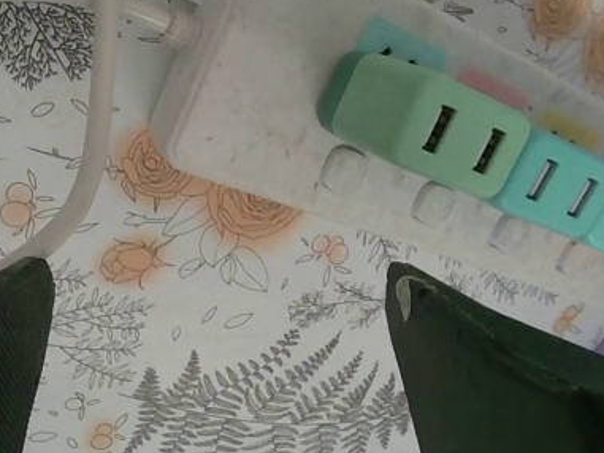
**Question:** To get to the teal plug at column 409, row 114, must the white power strip at column 286, row 3 move right or left in the picture?
**Answer:** Right

**Question:** The teal plug at column 409, row 114 is the goal: which vertical direction on screen gets the white power strip at column 286, row 3 there?
**Answer:** Down

